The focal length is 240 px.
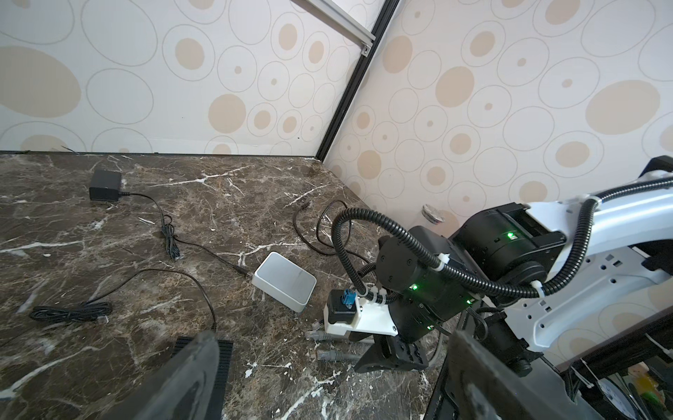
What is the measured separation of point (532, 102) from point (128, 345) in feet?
3.001

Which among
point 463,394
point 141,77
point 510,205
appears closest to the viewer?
point 463,394

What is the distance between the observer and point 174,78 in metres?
0.512

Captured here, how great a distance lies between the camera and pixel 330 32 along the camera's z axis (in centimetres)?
69.6

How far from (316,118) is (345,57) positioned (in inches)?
8.32

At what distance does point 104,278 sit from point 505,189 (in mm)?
877

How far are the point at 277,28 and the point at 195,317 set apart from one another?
2.052 ft

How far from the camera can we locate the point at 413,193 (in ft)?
2.686

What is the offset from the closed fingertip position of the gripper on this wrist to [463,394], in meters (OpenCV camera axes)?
(0.047, 0.011, -0.010)

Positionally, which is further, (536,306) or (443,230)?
(443,230)

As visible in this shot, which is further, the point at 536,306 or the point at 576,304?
the point at 536,306

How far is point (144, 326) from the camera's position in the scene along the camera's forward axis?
300mm

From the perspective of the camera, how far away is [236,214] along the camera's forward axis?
1.703 ft

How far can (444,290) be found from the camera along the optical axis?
0.817 feet

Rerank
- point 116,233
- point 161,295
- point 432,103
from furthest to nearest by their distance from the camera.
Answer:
point 432,103, point 116,233, point 161,295

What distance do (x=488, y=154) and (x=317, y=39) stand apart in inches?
22.88

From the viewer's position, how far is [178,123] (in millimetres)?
573

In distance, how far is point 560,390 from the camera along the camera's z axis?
22.56 inches

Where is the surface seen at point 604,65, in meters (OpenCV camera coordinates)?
(0.604, -0.300, 0.523)

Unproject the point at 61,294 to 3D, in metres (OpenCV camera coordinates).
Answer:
(-0.328, 0.096, 0.284)

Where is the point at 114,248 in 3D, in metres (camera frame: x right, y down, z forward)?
(-0.325, 0.054, 0.350)

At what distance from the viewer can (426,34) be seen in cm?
72.4

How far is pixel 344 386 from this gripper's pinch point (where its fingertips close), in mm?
333

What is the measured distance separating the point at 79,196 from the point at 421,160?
0.828 metres

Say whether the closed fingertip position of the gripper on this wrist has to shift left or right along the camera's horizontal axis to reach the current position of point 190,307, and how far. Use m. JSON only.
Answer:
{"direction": "left", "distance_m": 0.205}

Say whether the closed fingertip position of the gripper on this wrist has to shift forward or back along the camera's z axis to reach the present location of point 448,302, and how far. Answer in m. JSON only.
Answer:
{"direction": "forward", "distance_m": 0.169}

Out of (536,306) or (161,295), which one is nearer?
(161,295)
